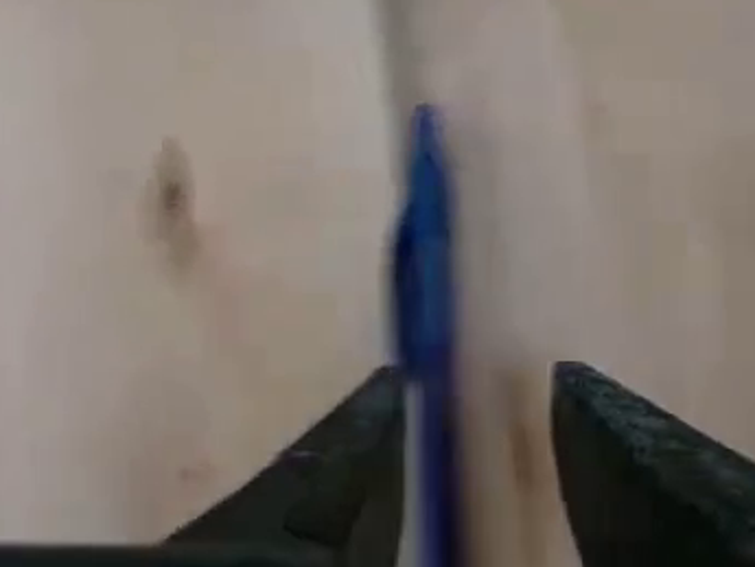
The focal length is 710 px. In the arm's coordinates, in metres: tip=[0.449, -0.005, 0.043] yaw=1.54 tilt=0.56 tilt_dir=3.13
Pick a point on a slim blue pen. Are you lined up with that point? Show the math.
Slim blue pen: at (423, 265)
Where the gripper would land: (461, 394)
Gap right in the picture: about -0.009 m
Gap up in the picture: about 0.028 m
Picture right, in the arm's axes = (cos(yaw), sin(yaw)) = (cos(1.54), sin(1.54)) = (0.031, 1.000)
Picture up, in the arm's axes = (-sin(yaw), cos(yaw)) = (-1.000, 0.031)
Move = gap right * picture right + gap up * picture up = -0.009 * (0.031, 1.000) + 0.028 * (-1.000, 0.031) = (-0.028, -0.008) m
Target = tip + move = (0.449, -0.005) + (-0.028, -0.008) = (0.421, -0.013) m
Distance to move = sqrt((-0.028)^2 + (-0.008)^2) = 0.029 m
Lined up (within 0.02 m)? 0.029 >= 0.02, so no
